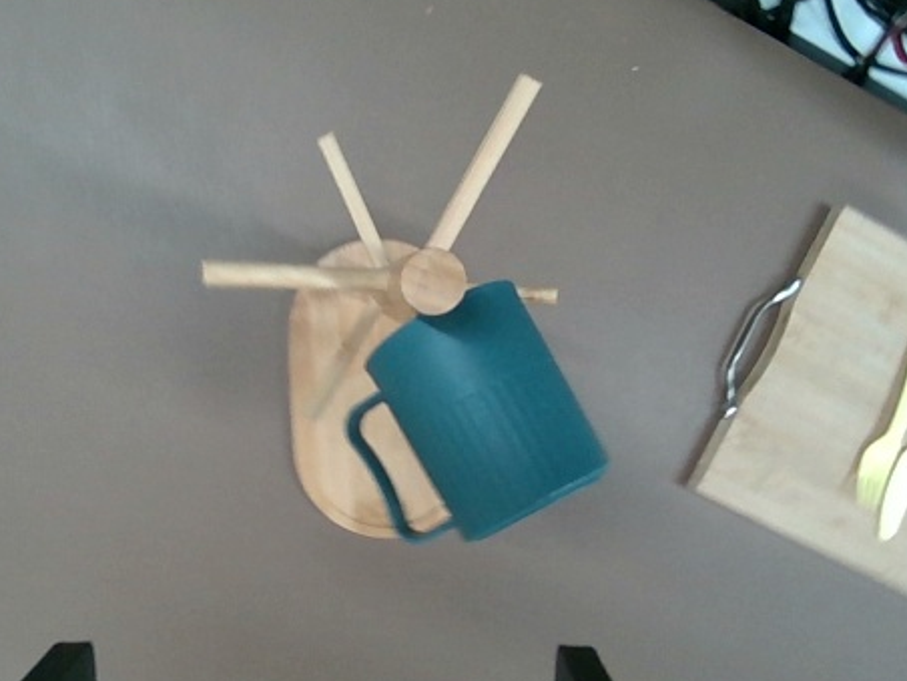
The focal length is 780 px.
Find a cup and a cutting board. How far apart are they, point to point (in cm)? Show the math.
Cup: pixel (490, 416), depth ≈ 33.1 cm
Cutting board: pixel (819, 392), depth ≈ 58.9 cm
Offset in the image plane ≈ 29.0 cm
Depth offset = 58.9 - 33.1 = 25.8 cm
Total distance = sqrt(offset in the image plane^2 + depth offset^2) = sqrt(29.0^2 + 25.8^2) = 38.8 cm
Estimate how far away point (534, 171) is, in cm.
56.8
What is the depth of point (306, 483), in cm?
57.4
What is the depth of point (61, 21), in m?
0.529
